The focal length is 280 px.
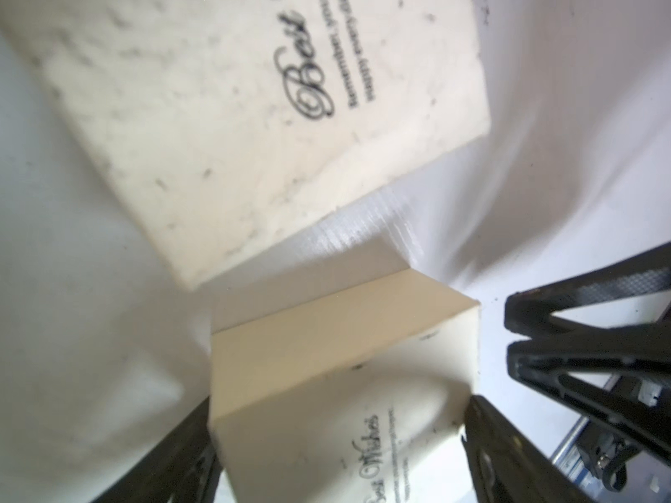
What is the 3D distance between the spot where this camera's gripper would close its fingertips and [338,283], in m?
0.04

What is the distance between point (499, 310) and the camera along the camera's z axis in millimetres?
142

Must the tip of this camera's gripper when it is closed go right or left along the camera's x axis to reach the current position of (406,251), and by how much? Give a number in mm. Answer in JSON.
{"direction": "right", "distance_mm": 24}

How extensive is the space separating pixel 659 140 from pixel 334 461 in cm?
23.8

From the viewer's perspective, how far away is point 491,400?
0.16 m

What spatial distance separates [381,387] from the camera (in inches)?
3.04

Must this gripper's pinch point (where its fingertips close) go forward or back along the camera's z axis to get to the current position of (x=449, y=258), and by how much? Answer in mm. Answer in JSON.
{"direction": "forward", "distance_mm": 23}

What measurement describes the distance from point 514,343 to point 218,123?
0.13 meters

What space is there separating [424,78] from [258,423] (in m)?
0.08

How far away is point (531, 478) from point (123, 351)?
10.7cm

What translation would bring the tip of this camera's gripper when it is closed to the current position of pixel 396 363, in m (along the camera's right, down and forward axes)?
(0.013, -0.021, -0.019)

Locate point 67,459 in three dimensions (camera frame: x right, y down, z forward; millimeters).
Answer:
(-76, 55, 83)

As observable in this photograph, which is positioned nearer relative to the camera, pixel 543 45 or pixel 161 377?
pixel 161 377

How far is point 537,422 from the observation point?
0.630 ft

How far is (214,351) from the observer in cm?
8.3

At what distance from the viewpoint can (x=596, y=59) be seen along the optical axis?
0.400 feet

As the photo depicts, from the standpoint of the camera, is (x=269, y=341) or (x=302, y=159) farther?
(x=269, y=341)

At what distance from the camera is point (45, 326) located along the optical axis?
0.240 feet

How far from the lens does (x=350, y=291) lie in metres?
0.10

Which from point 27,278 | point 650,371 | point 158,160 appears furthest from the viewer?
point 650,371

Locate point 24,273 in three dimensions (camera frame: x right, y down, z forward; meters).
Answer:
(-0.073, 0.005, 0.069)

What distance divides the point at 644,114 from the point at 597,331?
13.0cm

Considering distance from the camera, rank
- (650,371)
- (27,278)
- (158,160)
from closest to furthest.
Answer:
(158,160) → (27,278) → (650,371)

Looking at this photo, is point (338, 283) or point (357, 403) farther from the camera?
point (338, 283)

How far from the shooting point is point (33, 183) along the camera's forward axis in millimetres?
65

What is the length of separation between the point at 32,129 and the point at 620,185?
246 mm

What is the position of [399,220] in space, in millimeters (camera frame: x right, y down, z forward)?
(24, -11, 103)
